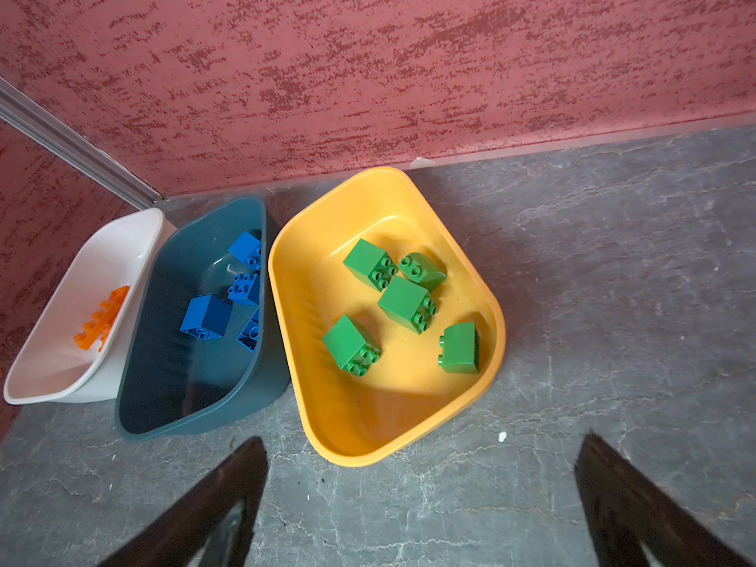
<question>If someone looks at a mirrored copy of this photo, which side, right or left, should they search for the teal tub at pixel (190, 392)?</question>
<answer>Right.</answer>
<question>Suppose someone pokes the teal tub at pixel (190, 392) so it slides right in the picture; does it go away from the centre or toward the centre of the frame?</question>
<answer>Toward the centre.</answer>
